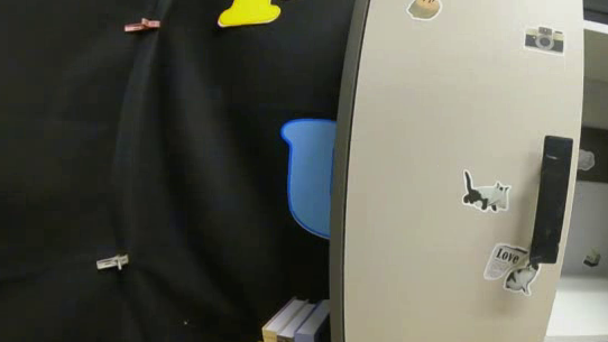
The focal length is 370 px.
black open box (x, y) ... black open box not visible
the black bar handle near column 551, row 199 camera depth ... 11 inches
